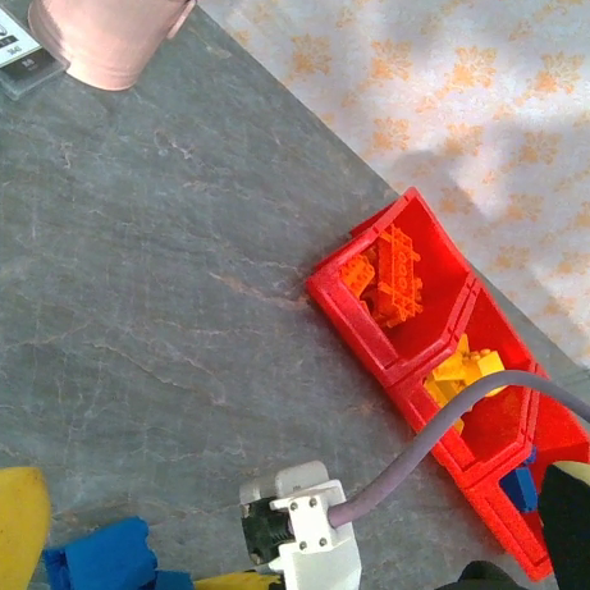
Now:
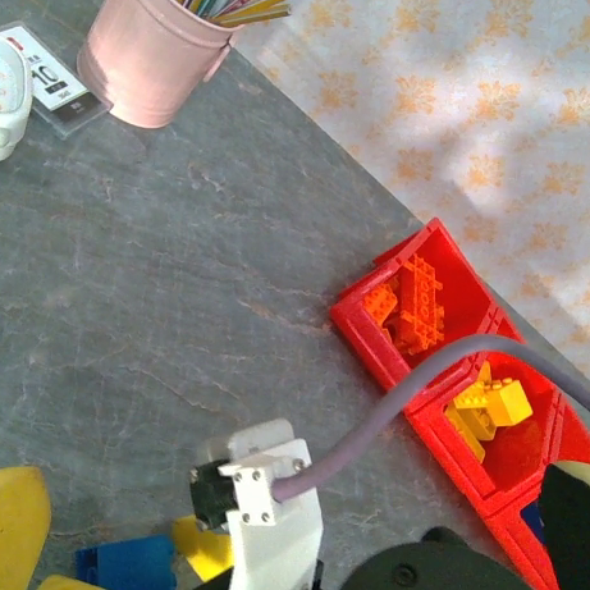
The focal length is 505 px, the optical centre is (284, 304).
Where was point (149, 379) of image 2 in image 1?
[115, 356]
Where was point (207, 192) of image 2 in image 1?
[175, 159]
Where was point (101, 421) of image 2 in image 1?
[65, 401]
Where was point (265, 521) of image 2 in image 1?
moved
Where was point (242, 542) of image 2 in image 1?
moved
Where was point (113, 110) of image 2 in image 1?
[70, 70]
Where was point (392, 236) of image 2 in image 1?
[368, 207]
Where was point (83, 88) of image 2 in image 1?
[36, 45]
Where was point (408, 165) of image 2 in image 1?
[384, 135]
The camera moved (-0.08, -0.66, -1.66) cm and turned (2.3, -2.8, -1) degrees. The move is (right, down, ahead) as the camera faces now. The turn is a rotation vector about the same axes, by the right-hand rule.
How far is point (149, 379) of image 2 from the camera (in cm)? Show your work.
Same point in image 1: (115, 356)
Lens distortion: small
Without the rotation = (115, 356) rotated by (-2.3, 2.8, 1) degrees = (140, 373)
Disparity in x = 140 - 149 = -9 px, too small to triangulate
Depth by eye: about 33.7 cm
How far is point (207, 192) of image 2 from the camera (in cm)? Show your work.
Same point in image 1: (175, 159)
Lens distortion: small
Without the rotation = (175, 159) rotated by (-2.3, 2.8, 1) degrees = (204, 180)
Disparity in y = 180 - 192 = -12 px
Pixels from centre = 180 - 304 = -124 px
Depth = (focal length * move down - pixels from centre * move ahead) / disparity = (505 * (-0.66) - (-124) * (-1.66)) / (-12) = (-333.3 - 205.84) / (-12) = -539.14 / (-12) = 44.9 cm
